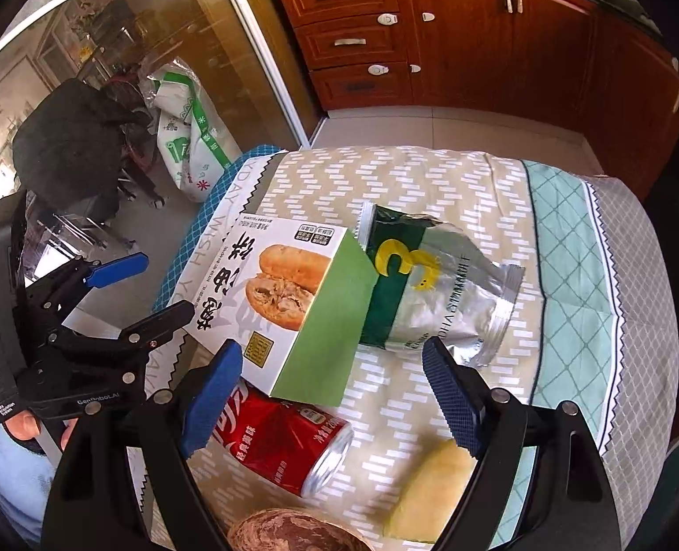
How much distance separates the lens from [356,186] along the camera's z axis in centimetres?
25.6

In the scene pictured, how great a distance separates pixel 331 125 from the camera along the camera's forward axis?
1150mm

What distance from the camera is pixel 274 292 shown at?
142 millimetres

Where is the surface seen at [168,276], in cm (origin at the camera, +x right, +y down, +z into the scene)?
(-19.7, 0.2, 26.9)

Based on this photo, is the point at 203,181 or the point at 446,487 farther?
the point at 203,181

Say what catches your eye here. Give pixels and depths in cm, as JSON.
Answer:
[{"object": "box", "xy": [283, 305], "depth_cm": 13.7}, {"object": "can", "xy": [288, 446], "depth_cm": 12.3}]

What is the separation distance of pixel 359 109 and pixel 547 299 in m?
1.183

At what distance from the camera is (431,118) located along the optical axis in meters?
1.006

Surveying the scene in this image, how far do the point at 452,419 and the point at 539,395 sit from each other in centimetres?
12.6

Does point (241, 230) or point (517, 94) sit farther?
point (517, 94)

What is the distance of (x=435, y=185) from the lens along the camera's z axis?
231 mm

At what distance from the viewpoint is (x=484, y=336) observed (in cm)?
15.8

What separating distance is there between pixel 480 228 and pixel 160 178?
5.867ft

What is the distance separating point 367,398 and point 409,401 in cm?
2.9

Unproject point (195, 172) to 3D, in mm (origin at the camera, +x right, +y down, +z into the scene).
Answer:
(-479, -343, 764)

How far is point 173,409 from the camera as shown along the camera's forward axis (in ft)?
0.207

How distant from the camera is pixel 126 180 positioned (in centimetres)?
110.8

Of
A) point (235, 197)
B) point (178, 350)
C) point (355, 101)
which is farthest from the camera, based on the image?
point (355, 101)
